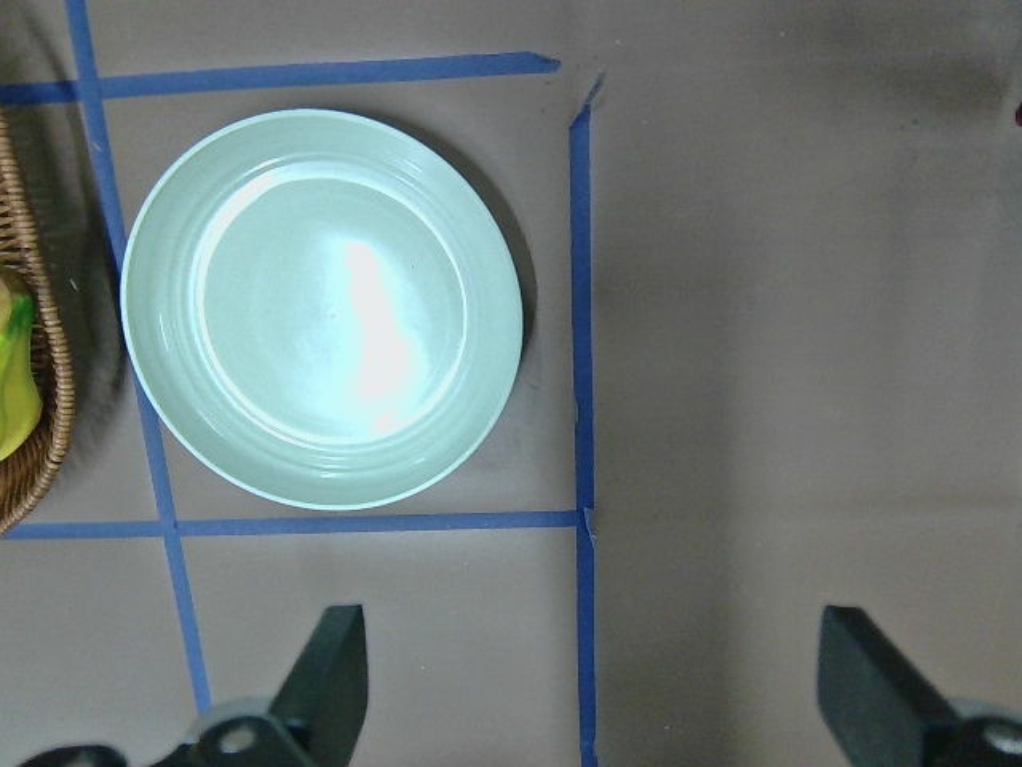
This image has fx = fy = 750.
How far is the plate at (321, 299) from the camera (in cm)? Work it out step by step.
Real span ≈ 19.4 cm
Edge pixels: (123, 309), (521, 309)
Apparent span = 521 - 123 = 398 px
Depth = focal length * real span / apparent span = 750 * 19.4 / 398 = 36.6 cm
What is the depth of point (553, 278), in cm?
38.0
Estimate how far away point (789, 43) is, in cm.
34.5
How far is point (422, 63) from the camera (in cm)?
35.2
